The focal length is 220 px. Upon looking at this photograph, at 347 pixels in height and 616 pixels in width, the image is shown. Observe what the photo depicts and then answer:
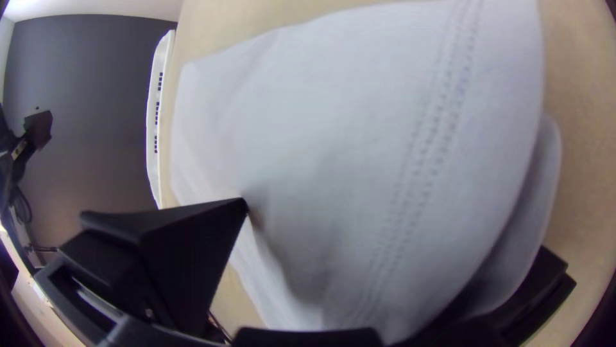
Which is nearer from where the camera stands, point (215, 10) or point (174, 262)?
point (174, 262)

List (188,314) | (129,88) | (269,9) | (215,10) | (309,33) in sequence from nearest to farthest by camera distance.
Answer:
1. (188,314)
2. (309,33)
3. (269,9)
4. (215,10)
5. (129,88)

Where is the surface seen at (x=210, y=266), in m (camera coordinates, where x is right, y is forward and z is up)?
(-0.041, 0.075, -0.049)

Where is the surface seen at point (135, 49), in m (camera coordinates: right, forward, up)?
(-1.075, 0.943, 0.607)

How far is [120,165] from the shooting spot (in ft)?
3.337

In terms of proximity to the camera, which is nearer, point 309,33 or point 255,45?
point 309,33

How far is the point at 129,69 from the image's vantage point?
95.6 cm

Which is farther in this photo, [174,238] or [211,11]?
[211,11]

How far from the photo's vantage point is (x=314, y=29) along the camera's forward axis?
4.58 inches

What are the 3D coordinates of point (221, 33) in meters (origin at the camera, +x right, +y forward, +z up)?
(-0.095, 0.206, 0.125)

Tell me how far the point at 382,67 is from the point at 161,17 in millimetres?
1506

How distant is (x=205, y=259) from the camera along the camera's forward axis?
0.234 feet

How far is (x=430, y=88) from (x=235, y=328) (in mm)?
423

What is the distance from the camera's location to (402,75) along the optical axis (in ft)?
0.272

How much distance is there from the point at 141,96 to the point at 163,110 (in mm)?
1013

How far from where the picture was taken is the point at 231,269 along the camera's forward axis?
0.222 m

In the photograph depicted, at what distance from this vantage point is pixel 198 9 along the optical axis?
10.64 inches

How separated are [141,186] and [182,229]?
1550mm

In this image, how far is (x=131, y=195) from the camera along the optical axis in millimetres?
1092

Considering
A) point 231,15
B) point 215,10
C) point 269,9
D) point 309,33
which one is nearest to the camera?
point 309,33

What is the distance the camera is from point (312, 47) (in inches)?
4.61

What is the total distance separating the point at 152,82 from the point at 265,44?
0.864 metres

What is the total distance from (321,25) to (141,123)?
1474 mm
